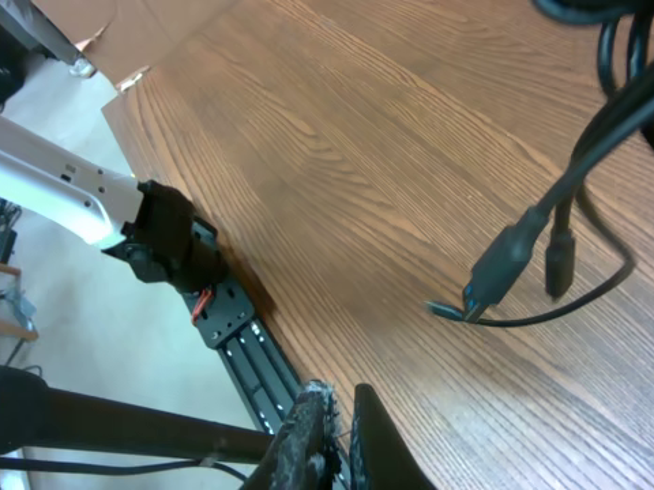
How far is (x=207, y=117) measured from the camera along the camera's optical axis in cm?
75.8

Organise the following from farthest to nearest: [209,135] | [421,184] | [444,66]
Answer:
1. [209,135]
2. [444,66]
3. [421,184]

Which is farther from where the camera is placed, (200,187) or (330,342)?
(200,187)

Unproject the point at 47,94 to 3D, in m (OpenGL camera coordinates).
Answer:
(-1.942, 1.048, -3.146)

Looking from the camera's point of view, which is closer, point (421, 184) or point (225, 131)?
point (421, 184)

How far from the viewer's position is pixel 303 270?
53.5 centimetres

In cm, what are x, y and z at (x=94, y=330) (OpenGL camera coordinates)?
(-92.2, -33.9, -180.2)

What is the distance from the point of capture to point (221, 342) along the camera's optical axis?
19.58 inches

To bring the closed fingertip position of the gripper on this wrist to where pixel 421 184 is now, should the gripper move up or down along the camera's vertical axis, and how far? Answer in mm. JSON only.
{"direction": "up", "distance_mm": 108}

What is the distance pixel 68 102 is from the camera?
9.715 feet

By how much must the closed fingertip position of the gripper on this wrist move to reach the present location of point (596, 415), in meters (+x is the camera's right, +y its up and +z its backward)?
(0.220, -0.108, -0.261)

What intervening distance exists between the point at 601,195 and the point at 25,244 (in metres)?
2.580

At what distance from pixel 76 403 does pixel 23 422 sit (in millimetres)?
26

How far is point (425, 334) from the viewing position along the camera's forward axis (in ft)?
1.454

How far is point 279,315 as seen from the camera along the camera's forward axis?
51.8 cm

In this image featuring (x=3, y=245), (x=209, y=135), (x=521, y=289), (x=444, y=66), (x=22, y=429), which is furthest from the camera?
(x=3, y=245)

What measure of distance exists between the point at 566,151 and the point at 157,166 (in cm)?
60.8

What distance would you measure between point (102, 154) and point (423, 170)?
2.417 m

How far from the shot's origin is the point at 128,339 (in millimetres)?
1708

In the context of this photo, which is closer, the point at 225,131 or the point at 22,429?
the point at 22,429

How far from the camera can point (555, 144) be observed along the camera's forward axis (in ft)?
1.605

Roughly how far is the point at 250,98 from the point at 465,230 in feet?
1.458

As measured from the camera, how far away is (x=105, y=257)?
78.84 inches

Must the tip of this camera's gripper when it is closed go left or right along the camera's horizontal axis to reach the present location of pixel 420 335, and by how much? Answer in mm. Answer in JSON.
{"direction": "right", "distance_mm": 90}

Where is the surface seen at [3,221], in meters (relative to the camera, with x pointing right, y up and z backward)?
(-1.726, 0.128, -2.434)

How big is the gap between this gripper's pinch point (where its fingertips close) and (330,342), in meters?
0.390

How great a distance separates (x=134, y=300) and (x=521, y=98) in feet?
5.464
